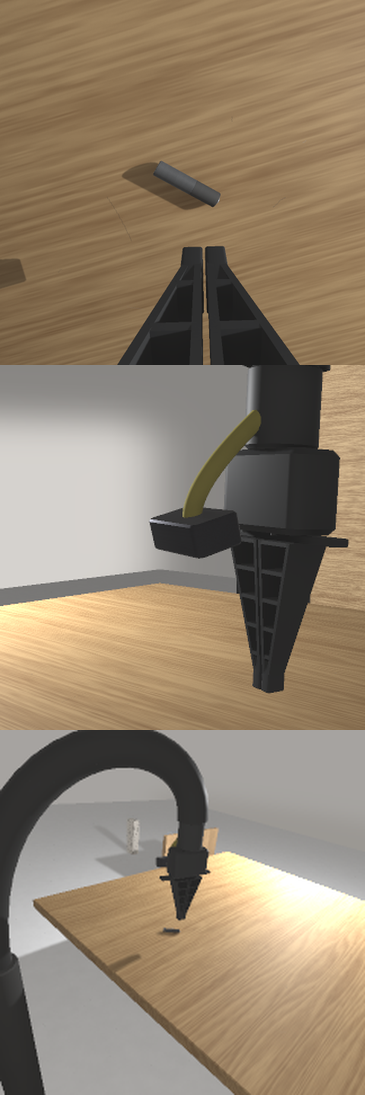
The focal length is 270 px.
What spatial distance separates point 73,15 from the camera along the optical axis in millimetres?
153

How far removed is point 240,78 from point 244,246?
112 mm

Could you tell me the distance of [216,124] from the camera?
16.5 centimetres

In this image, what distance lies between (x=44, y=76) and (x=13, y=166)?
0.06 metres

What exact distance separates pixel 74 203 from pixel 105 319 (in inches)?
3.68

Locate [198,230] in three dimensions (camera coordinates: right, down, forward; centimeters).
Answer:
(1.2, 3.4, 18.4)

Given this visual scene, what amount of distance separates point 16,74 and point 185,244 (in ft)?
0.48

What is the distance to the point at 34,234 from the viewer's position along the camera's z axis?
0.621 ft

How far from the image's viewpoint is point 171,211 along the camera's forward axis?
0.18 metres

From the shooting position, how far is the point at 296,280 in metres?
0.19

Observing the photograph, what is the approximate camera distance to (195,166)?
6.79 inches

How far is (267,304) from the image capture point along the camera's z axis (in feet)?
0.65

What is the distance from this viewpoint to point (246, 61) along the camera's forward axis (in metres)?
0.15

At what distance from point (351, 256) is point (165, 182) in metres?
0.15

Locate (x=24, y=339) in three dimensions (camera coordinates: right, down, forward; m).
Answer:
(-0.120, 0.120, 0.213)

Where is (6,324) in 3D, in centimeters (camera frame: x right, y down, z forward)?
(-13.1, 10.6, 21.0)

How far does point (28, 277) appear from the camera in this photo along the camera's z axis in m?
0.20
